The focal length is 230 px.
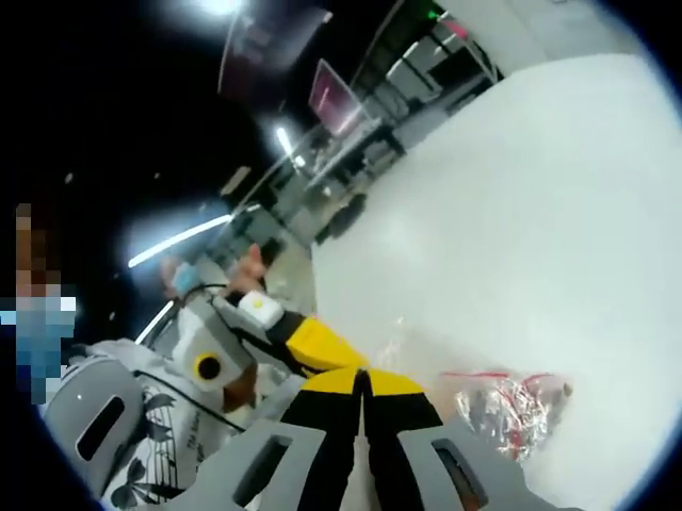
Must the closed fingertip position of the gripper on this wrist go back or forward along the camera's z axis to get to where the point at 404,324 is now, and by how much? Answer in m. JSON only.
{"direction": "forward", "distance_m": 0.037}

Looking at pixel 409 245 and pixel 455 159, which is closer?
pixel 409 245

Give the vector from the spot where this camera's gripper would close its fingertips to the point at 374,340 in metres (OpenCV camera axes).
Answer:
(0.004, 0.006, 0.048)

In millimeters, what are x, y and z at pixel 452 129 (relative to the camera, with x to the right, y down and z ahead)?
(251, -353, 473)

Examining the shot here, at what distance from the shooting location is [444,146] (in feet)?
1.334

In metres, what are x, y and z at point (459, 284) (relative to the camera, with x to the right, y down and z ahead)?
(0.075, 0.015, 0.150)

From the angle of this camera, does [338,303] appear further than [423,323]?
Yes

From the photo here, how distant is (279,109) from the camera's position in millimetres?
632

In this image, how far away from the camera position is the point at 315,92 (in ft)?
1.943

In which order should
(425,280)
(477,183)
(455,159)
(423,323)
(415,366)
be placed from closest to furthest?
(415,366)
(423,323)
(425,280)
(477,183)
(455,159)

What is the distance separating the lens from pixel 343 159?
55.3cm

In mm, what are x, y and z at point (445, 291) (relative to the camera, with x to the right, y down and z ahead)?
(66, 20, 157)

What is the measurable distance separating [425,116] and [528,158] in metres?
2.141

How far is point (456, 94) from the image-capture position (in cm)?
155.5

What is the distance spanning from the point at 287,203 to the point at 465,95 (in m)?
3.456

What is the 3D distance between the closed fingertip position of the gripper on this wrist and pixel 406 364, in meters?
0.026

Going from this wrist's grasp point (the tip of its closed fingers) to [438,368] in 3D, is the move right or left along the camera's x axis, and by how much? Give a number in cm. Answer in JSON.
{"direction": "right", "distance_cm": 3.7}

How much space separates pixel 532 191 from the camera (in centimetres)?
14.5

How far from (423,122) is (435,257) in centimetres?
226.0

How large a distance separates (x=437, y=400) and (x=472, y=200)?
0.193 meters

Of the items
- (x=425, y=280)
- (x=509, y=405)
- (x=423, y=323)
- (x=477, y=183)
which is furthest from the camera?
(x=477, y=183)

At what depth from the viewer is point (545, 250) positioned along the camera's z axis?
4.22 inches

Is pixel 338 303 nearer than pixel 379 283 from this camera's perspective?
No

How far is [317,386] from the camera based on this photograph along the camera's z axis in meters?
0.083

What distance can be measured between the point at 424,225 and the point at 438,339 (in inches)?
5.90

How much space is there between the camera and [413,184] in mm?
369

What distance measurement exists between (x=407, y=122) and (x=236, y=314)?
2.446 m
